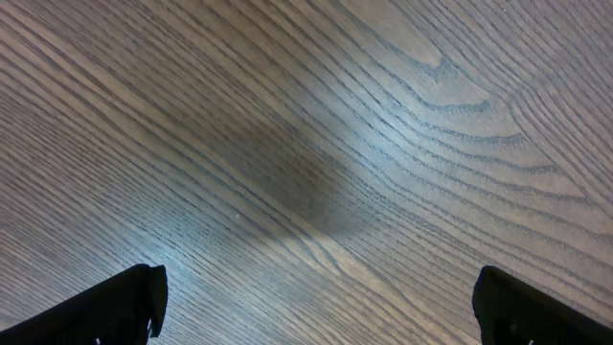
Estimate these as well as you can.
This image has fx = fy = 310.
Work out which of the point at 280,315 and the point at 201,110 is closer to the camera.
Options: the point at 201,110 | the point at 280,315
the point at 201,110
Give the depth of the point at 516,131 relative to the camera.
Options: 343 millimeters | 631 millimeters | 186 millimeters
186 millimeters
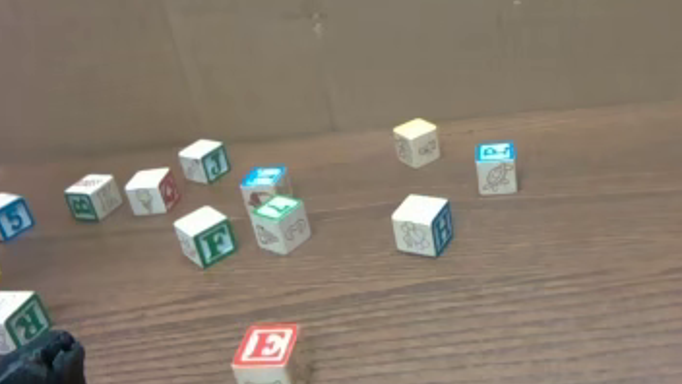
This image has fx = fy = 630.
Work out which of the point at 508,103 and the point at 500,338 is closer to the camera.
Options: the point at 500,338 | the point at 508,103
the point at 500,338
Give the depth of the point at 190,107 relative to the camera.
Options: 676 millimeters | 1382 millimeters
676 millimeters
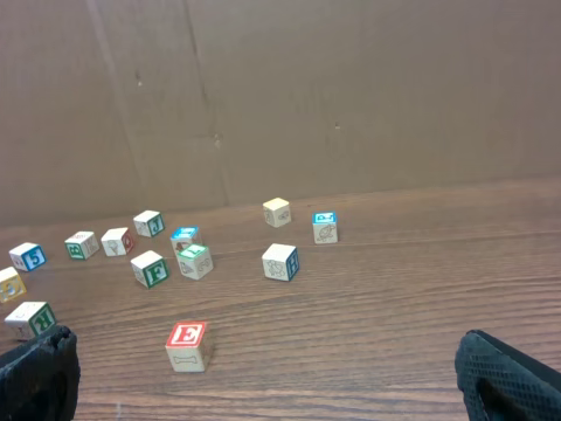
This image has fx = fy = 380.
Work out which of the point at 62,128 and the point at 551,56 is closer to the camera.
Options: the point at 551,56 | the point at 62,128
the point at 551,56
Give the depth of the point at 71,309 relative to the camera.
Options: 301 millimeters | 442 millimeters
442 millimeters
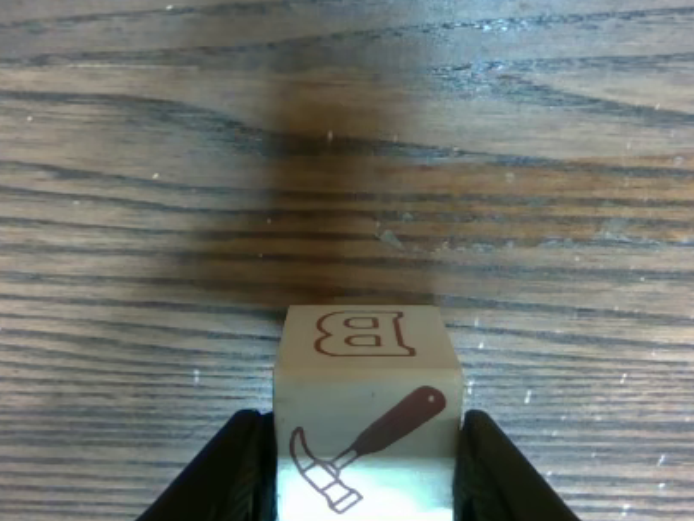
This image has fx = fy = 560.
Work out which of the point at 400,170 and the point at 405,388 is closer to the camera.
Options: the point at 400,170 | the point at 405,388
the point at 405,388
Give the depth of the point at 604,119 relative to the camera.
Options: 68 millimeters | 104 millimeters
104 millimeters
